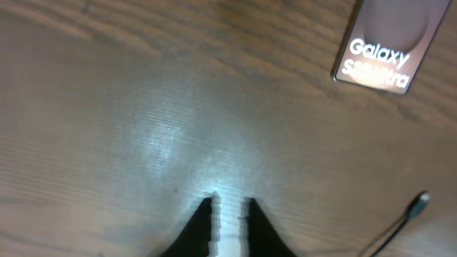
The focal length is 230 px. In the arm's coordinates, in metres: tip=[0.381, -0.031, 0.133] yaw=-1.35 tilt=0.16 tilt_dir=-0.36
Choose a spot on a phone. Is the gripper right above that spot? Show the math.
Phone: pixel (394, 25)
Where the gripper would land: (216, 116)
Offset right in the picture ≈ 0.156 m
Offset up in the picture ≈ 0.086 m
Picture right, in the arm's axes = (cos(yaw), sin(yaw)) = (cos(-1.35), sin(-1.35)) = (0.219, -0.976)
Picture up, in the arm's axes = (-sin(yaw), cos(yaw)) = (0.976, 0.219)
Move = offset right × picture right + offset up × picture up = 0.156 × (0.219, -0.976) + 0.086 × (0.976, 0.219) = (0.118, -0.133) m
Goal = tip + move = (0.381, -0.031) + (0.118, -0.133) = (0.499, -0.164) m
Distance to move = √(0.118² + (-0.133)²) = 0.178 m
Lined up (within 0.02 m)? 0.178 ≥ 0.02, so no
